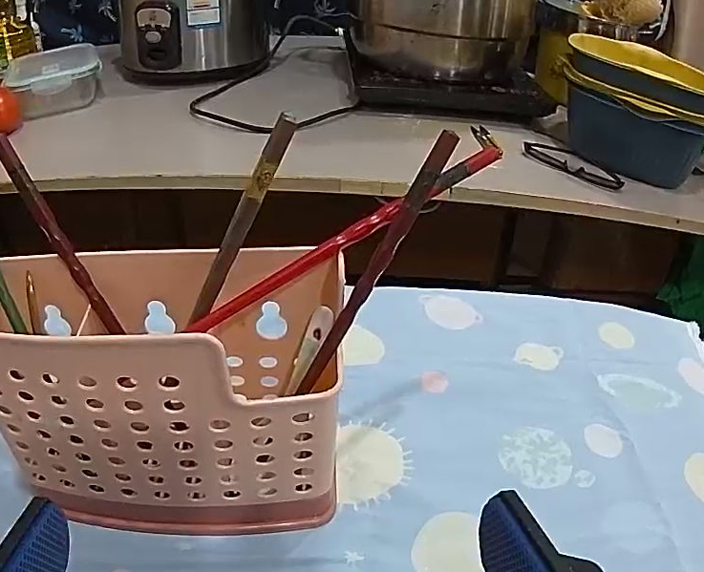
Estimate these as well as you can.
Checking the spot at pixel (321, 547) against the spot at pixel (673, 222), the one with less depth is the spot at pixel (321, 547).
For the spot at pixel (172, 394) versus the spot at pixel (554, 125), the deeper object is the spot at pixel (554, 125).
From the lens, the spot at pixel (100, 93) is about 84.3 cm away.
